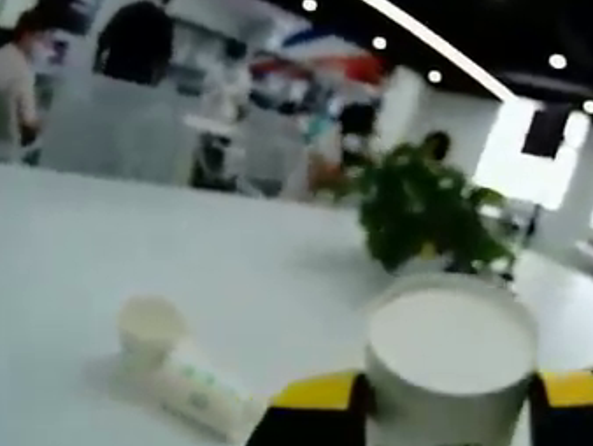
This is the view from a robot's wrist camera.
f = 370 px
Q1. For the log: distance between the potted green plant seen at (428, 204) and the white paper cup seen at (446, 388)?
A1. I'd say 61.4 cm.

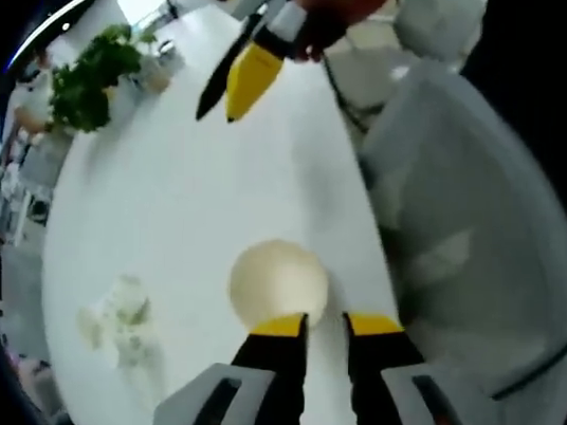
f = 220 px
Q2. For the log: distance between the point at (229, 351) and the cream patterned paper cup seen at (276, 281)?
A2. I'd say 15.2 cm.

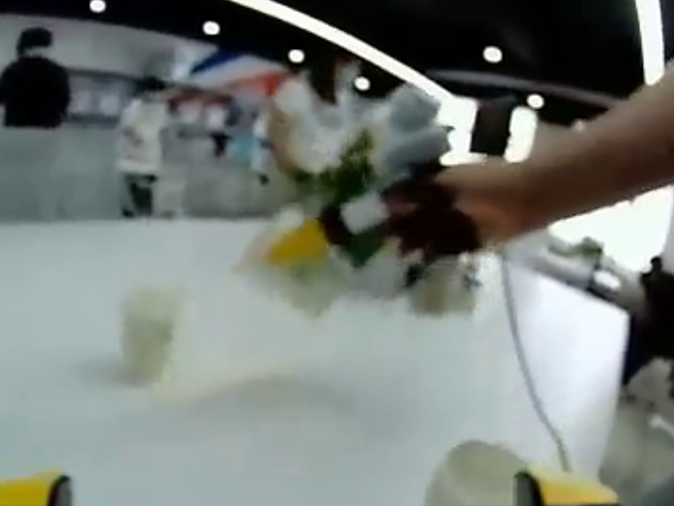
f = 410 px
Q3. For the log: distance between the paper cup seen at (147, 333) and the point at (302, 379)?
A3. I'd say 19.0 cm.

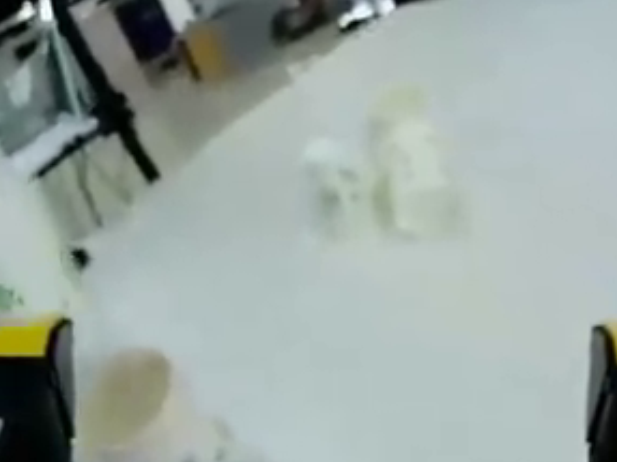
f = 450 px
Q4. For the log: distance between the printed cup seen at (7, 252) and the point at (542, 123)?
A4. I'd say 45.9 cm.

